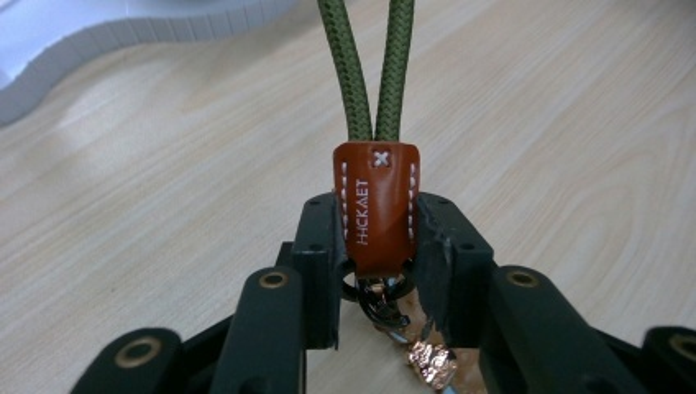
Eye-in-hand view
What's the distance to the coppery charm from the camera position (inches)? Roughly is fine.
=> 4 inches
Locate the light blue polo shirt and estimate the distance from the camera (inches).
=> I don't see a light blue polo shirt.
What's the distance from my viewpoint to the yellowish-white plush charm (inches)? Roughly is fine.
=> I can't find the yellowish-white plush charm in this picture.
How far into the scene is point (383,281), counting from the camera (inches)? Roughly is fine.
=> 4 inches
